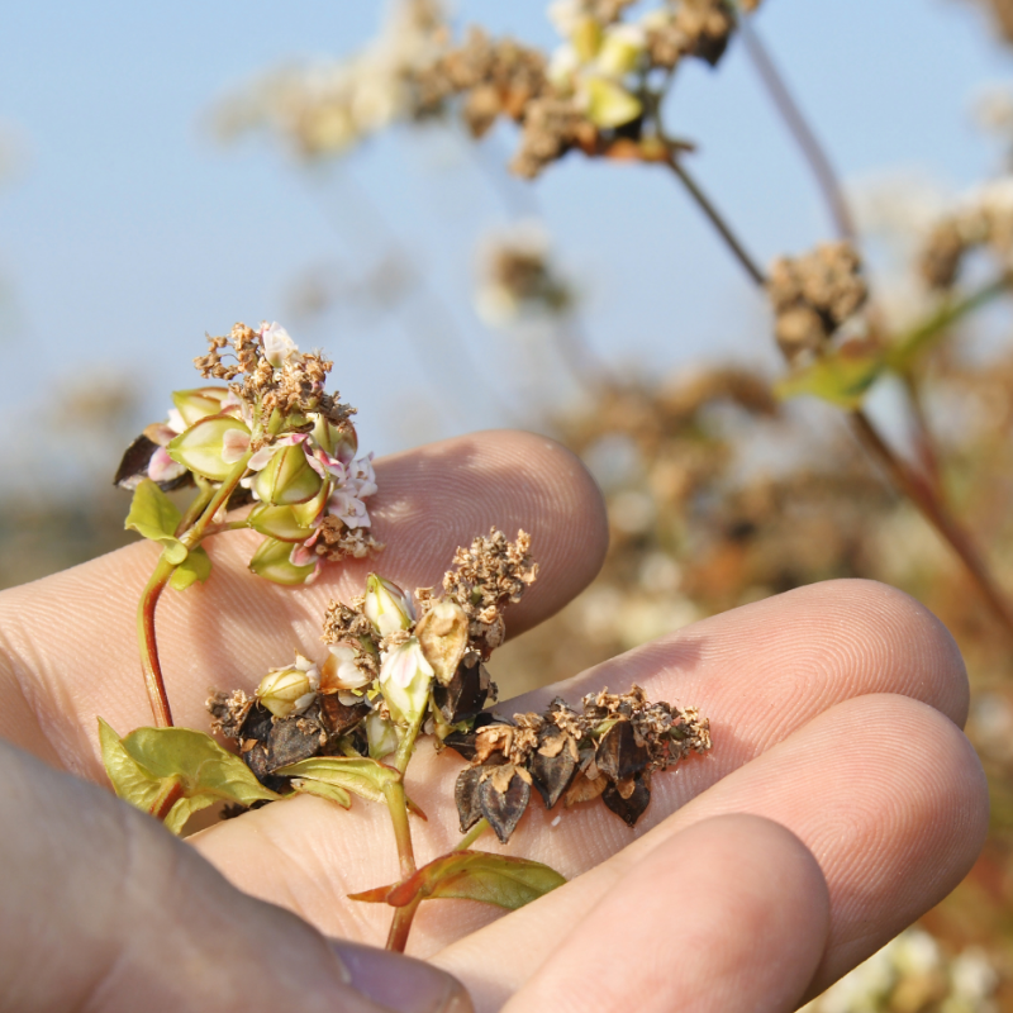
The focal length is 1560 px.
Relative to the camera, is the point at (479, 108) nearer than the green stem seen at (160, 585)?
Nope
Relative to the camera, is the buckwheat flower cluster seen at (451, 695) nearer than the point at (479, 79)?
Yep
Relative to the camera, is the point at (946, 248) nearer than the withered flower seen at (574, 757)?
Nope
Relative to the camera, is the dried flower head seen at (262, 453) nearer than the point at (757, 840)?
Nope
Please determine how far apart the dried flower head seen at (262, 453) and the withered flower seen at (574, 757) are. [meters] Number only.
0.041
